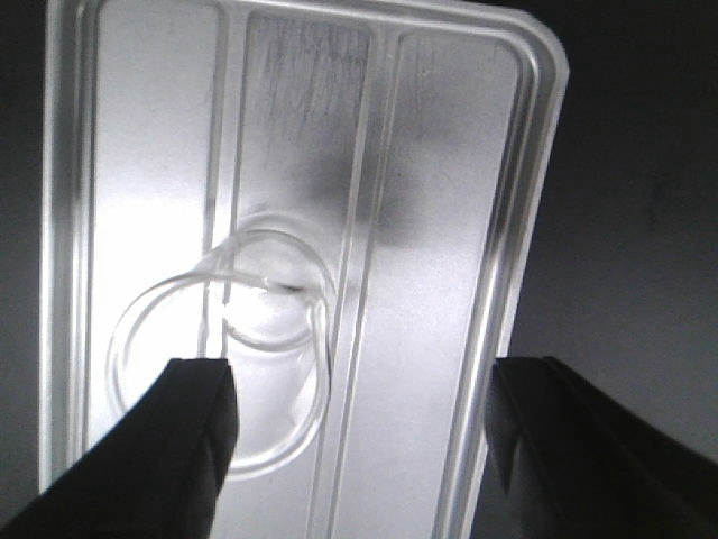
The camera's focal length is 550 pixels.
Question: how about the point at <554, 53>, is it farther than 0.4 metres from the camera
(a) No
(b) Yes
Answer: (a)

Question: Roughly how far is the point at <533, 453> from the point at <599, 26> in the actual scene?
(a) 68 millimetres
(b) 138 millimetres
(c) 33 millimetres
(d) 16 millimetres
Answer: (b)

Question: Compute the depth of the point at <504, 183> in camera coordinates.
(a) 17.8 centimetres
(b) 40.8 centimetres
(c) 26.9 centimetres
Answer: (a)

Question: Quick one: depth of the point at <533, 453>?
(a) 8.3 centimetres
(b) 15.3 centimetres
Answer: (a)

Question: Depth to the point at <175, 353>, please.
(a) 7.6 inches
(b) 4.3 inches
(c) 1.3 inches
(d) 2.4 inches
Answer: (a)

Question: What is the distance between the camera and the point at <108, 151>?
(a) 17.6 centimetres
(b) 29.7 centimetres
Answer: (a)

